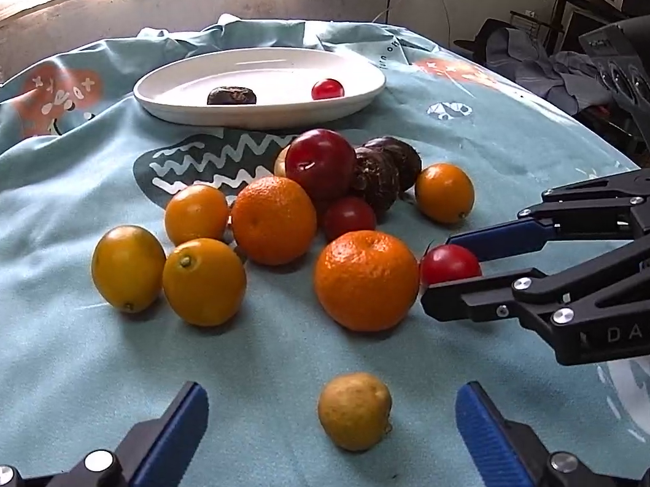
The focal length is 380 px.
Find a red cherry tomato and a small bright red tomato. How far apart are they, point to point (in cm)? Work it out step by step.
Red cherry tomato: at (318, 159), depth ≈ 18.6 cm
Small bright red tomato: at (448, 262), depth ≈ 17.5 cm
Offset in the image plane ≈ 8.2 cm
Depth offset = 18.6 - 17.5 = 1.1 cm
Straight-line distance = √(offset in the image plane² + depth offset²) = √(8.2² + 1.1²) = 8.3 cm
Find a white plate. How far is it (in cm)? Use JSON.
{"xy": [281, 76], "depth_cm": 40.5}
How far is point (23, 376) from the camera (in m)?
0.129
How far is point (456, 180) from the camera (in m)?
0.216
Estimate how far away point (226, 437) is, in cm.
13.0
